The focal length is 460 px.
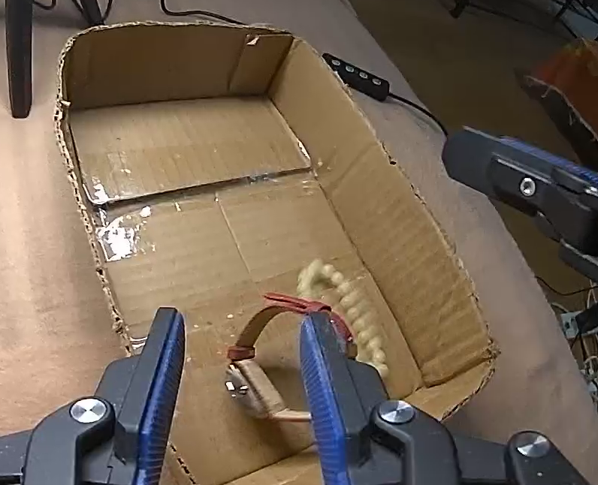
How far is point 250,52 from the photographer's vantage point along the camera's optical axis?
306mm

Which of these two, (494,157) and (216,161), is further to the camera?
(216,161)

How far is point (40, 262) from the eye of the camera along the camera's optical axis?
0.713 ft

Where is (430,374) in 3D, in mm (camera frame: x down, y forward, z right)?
(80, 265, 81)

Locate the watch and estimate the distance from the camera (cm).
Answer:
[258,378], 21.1 cm

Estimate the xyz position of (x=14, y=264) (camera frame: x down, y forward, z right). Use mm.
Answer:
(14, 210, -148)

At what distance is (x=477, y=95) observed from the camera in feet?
4.185

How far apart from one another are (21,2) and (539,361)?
45.8 cm

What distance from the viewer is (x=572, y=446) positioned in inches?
11.90

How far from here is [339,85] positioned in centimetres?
29.2

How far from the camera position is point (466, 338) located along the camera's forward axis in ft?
0.797

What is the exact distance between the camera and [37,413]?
0.180m

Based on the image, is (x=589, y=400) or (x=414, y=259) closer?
(x=414, y=259)

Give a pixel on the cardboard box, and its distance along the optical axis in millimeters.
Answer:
(410, 214), 268 millimeters

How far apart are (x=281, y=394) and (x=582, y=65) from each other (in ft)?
5.147

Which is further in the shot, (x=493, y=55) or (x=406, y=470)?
(x=493, y=55)

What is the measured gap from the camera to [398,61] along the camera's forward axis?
3.937 feet

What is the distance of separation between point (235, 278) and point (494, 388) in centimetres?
20.0

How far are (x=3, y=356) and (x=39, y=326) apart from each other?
0.025 m
